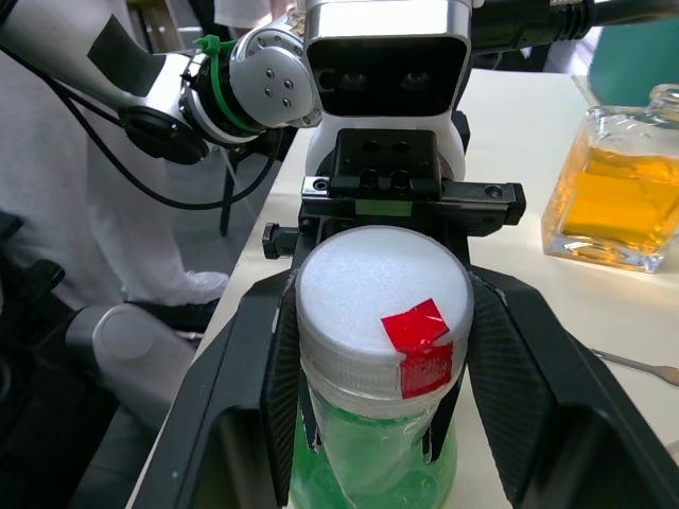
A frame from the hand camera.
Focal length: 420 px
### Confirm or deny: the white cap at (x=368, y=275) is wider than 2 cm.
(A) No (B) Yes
(B)

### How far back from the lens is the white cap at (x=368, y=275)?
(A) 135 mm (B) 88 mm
(B)

